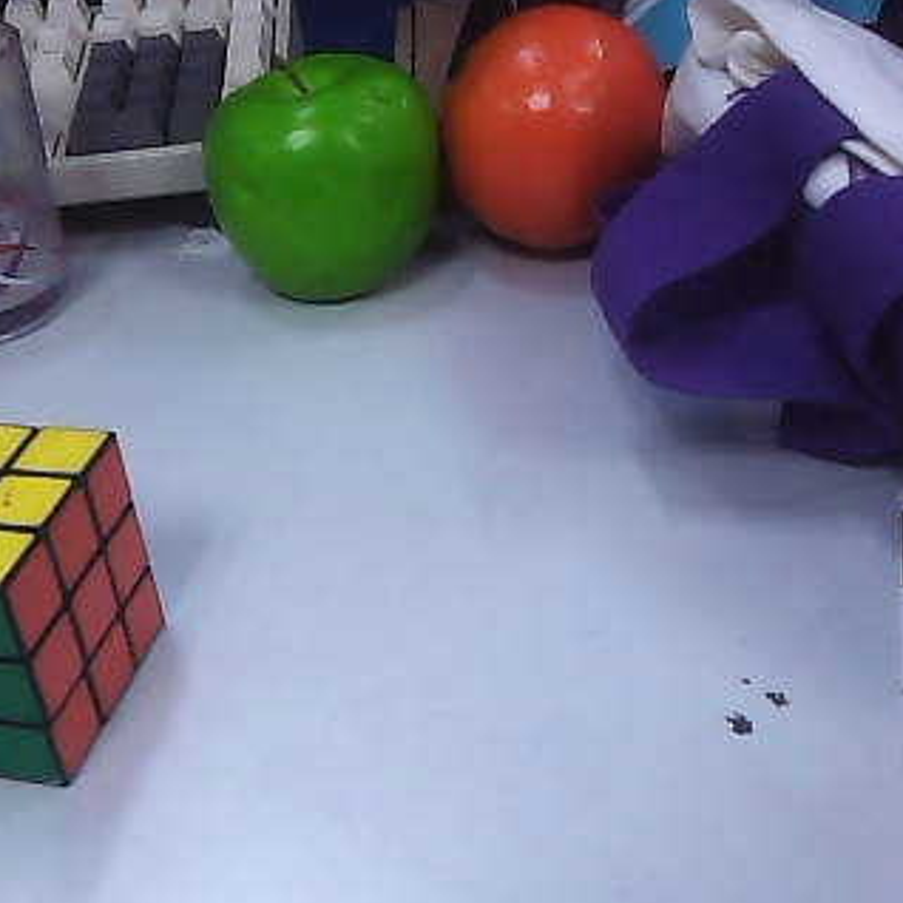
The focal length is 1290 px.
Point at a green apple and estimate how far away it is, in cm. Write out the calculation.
Location: (322, 151)
Endpoints: (322, 55), (322, 299)
Size in the image = 299 - 55 = 244 px
Physical size ≈ 7.8 cm
Distance from the camera = focal length · physical size / size in the image = 1290 · 7.8 / 244 = 41.2 cm
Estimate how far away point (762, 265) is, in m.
0.332
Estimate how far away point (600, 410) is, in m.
0.380
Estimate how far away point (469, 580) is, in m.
0.326
